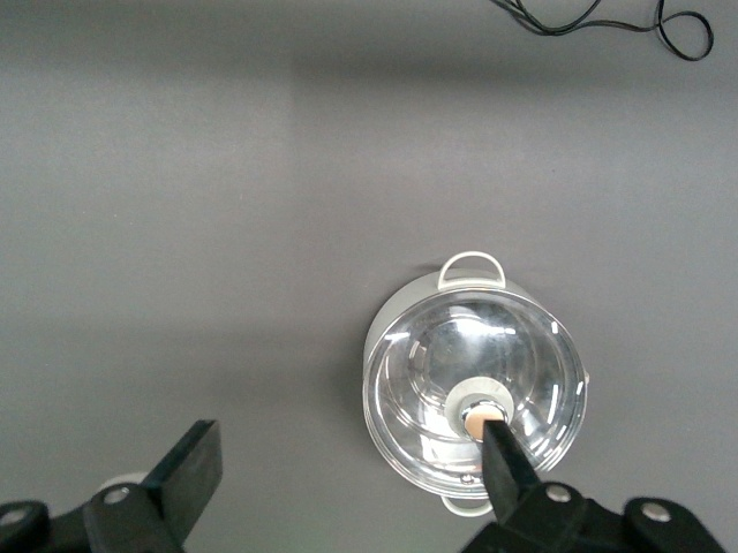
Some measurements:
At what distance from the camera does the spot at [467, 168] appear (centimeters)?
57.2 cm, roughly.
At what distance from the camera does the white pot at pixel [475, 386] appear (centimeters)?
44.0 cm, roughly.
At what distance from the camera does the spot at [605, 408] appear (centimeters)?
61.7 cm, roughly.
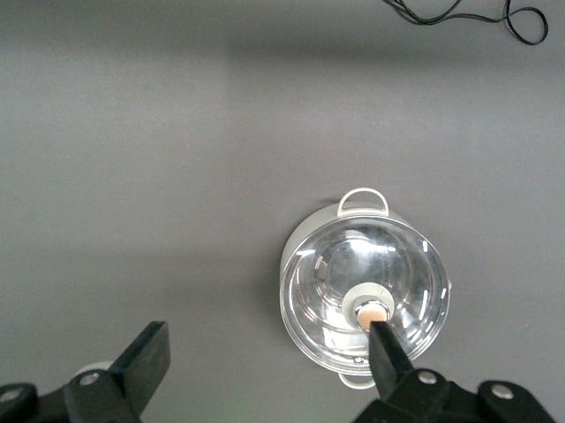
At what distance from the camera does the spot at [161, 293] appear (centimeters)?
63.2 cm, roughly.
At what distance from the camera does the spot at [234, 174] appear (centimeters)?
59.4 cm, roughly.
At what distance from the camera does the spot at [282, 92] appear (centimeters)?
57.1 cm, roughly.
